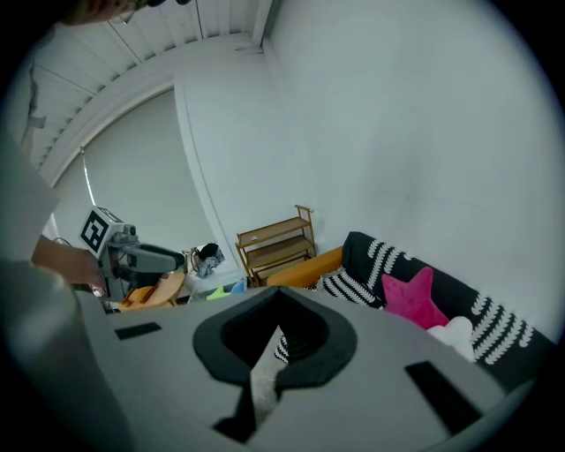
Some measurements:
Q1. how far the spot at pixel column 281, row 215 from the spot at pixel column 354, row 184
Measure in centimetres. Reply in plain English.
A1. approx 79.8 centimeters

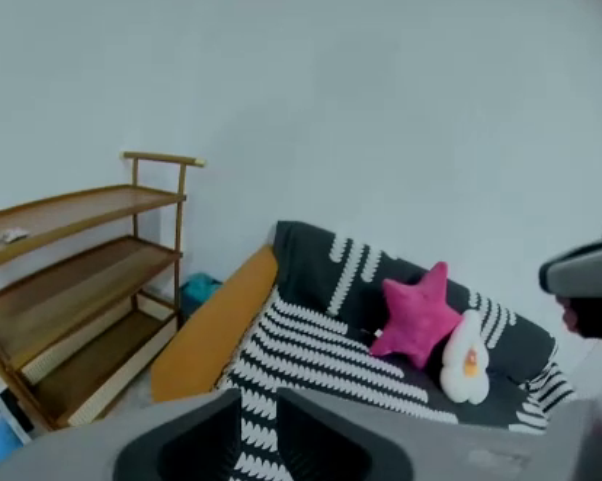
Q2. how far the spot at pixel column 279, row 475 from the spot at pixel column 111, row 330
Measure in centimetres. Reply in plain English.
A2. approx 98.8 centimeters

